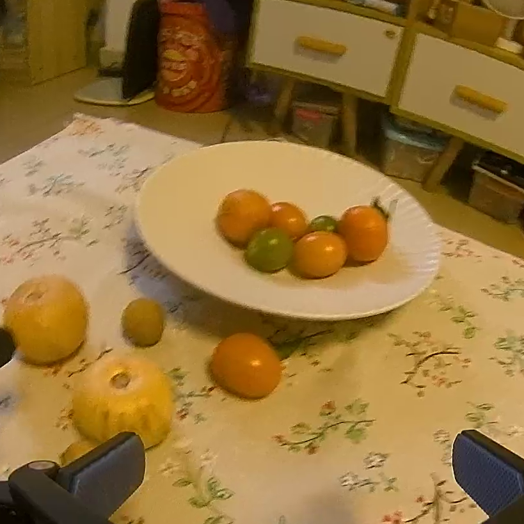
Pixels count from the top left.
If the arm picks up the small yellow fruit at (123, 393) and sets it down on the orange fruit at (244, 362), is its sideways motion in the image rightward?
Yes.
Slicing the image top to bottom at a point between the orange fruit at (244, 362) and the small yellow fruit at (123, 393), would the orange fruit at (244, 362) be in the left or right half?
Right.
